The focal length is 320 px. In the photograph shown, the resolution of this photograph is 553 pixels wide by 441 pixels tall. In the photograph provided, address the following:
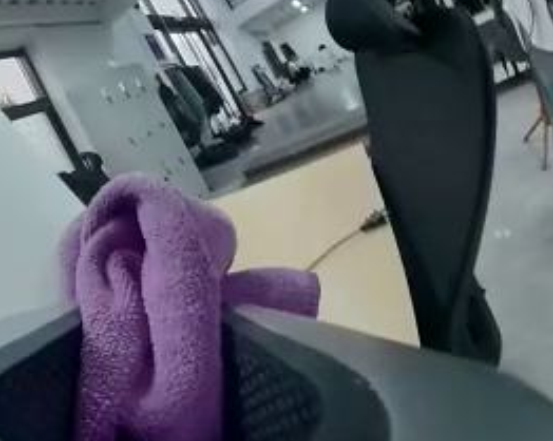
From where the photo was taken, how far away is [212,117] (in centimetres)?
414.8

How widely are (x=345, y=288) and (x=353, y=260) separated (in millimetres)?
57

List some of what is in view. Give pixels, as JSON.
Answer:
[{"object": "purple fleecy cloth", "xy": [142, 309]}]

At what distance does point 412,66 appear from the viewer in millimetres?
440

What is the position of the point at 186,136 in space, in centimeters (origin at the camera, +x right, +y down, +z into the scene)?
(-107.4, -103.6, 376.5)

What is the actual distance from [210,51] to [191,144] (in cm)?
175.4

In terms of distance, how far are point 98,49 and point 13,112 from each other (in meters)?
1.420

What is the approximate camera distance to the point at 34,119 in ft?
7.656

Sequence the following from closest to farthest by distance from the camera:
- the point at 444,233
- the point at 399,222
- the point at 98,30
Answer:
the point at 444,233 < the point at 399,222 < the point at 98,30

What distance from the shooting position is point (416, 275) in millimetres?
475

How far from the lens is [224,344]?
9.7 centimetres

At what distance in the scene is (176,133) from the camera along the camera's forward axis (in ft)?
11.063

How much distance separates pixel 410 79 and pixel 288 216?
14.60 inches

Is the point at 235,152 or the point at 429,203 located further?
the point at 235,152

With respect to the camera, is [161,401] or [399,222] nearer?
[161,401]

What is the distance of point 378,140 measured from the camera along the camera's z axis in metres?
0.681

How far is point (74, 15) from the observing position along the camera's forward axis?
8.402 feet

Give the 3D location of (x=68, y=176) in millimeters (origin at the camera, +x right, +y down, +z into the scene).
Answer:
(-1381, -257, 1829)
